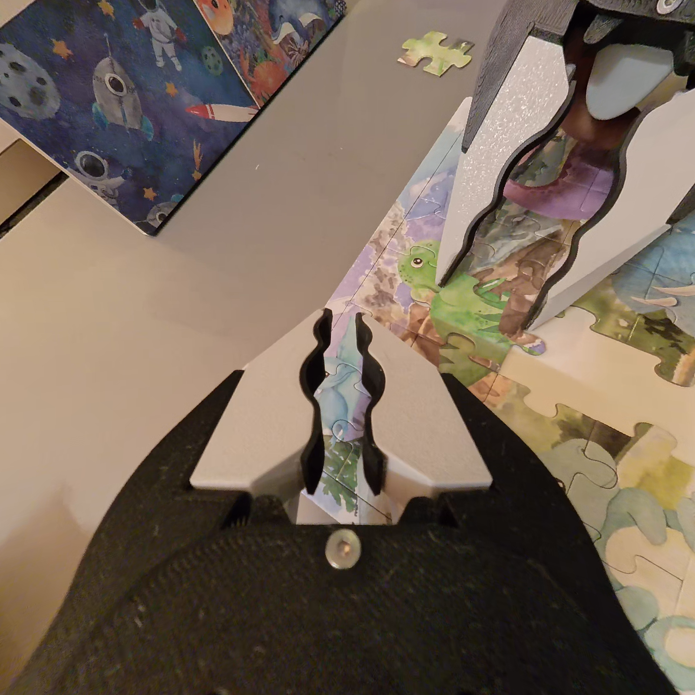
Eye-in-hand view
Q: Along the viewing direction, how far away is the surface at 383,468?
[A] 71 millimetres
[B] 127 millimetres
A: A
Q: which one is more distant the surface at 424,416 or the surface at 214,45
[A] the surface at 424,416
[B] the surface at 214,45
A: B
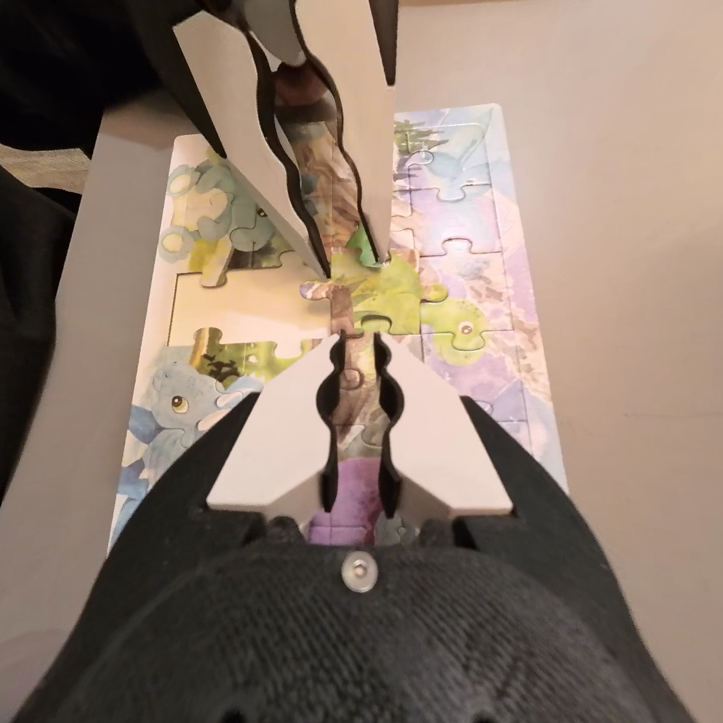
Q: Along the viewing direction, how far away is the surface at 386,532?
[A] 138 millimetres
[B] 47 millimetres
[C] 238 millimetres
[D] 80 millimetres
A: A
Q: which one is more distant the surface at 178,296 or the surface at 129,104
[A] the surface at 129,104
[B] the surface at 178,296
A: A
